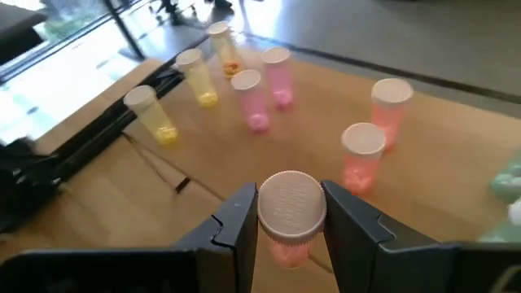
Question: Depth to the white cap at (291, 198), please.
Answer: Roughly 9.4 cm

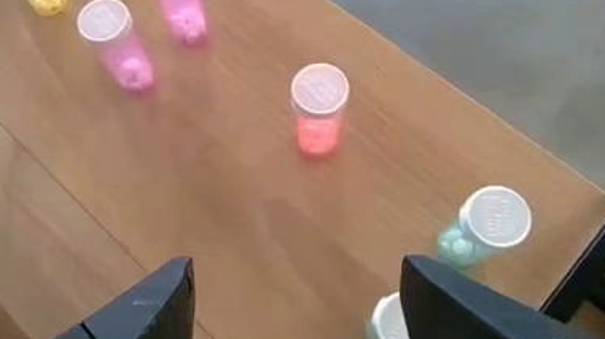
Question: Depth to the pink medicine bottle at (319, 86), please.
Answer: Roughly 23.8 cm

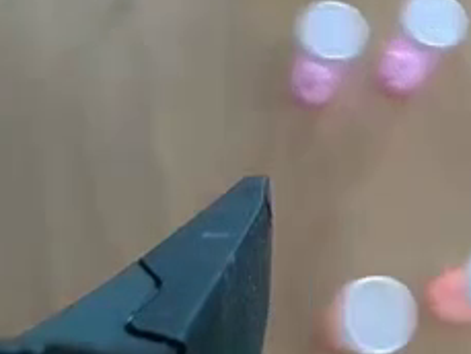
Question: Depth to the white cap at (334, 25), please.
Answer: Roughly 27.0 cm

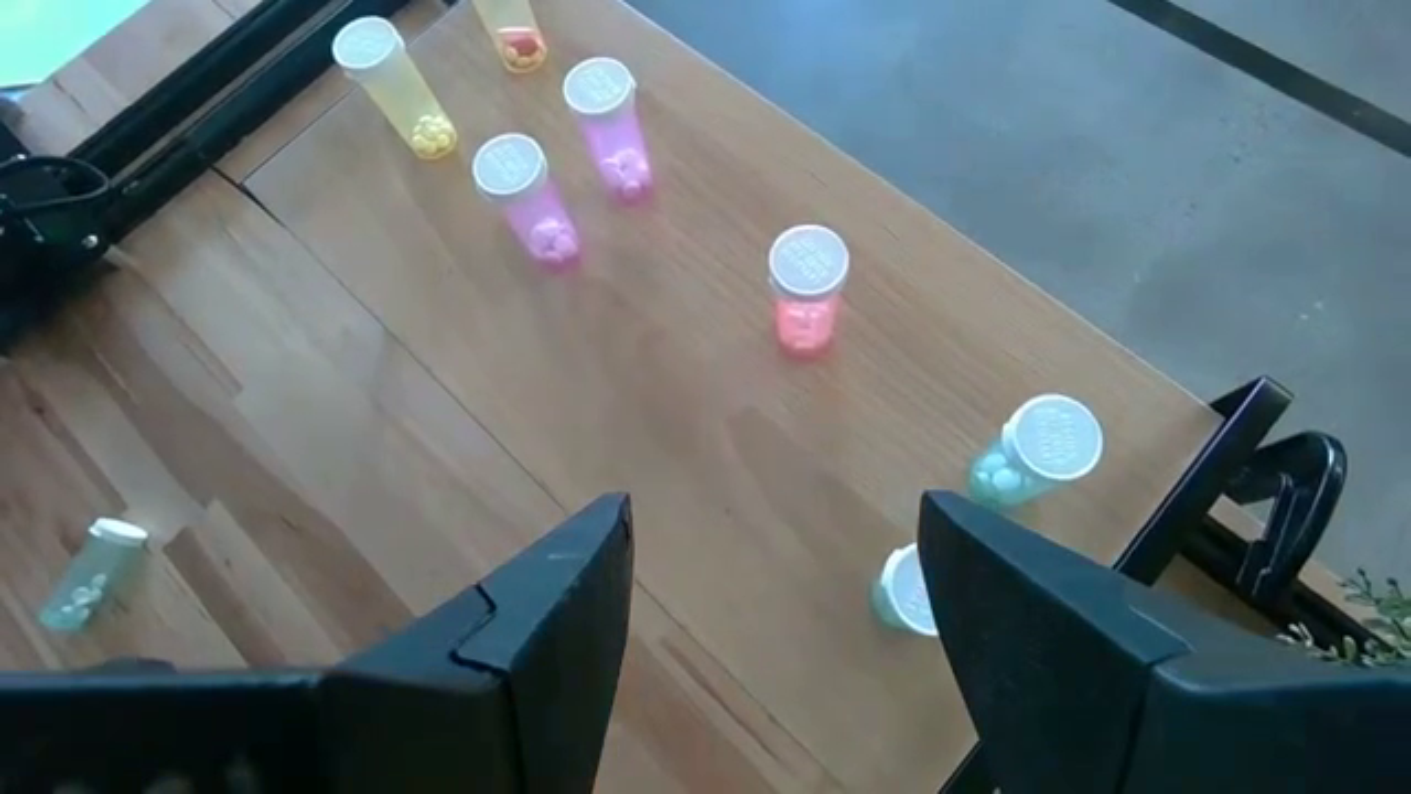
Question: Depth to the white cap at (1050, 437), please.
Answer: Roughly 21.2 cm

